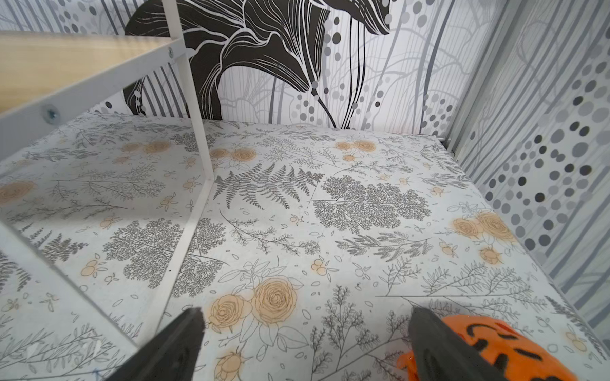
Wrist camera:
### Which one is closer to the lens, point (127, 93) or point (322, 223), in this image?
point (322, 223)

### What depth does the camera see point (316, 13) at in mm? Leave out the unit.
377

### How far apart, point to point, are point (127, 93) and point (322, 223) in mm? Leave out the unit.
478

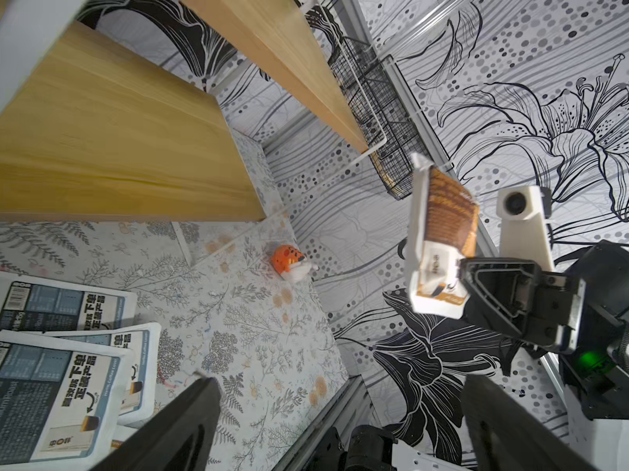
### Which one is closer to the lens, point (86, 192) or point (40, 315), in this image?
point (86, 192)

### What depth does the camera see point (180, 408) at in mm? Leave out the unit.
83

### How far apart, point to point, are point (180, 408) and point (40, 315) in mm? Leave out the unit.
304

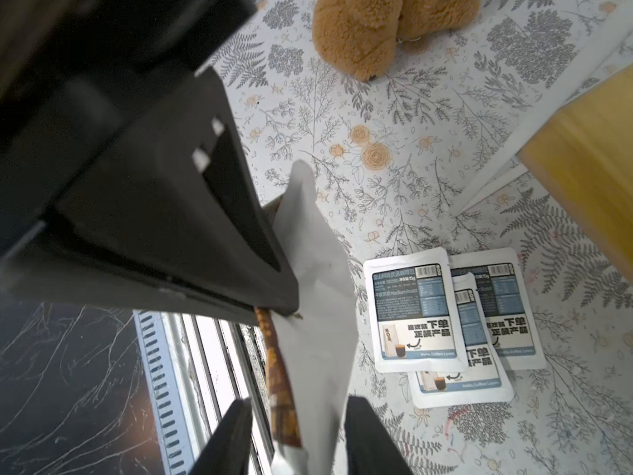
### What depth does the camera see point (565, 403) at in mm? Leave out the unit.
333

### How far apart, point to point, are point (438, 269) and point (25, 465) in mm? Leave out the unit.
589

